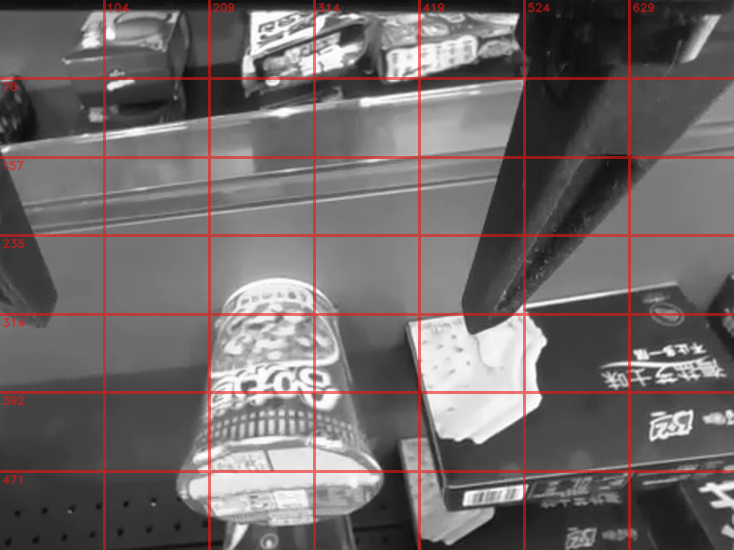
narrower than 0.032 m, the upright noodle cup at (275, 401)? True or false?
False
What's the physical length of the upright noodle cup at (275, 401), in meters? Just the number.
0.122
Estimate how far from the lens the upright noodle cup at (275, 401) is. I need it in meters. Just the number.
0.229
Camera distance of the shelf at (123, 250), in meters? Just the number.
0.279
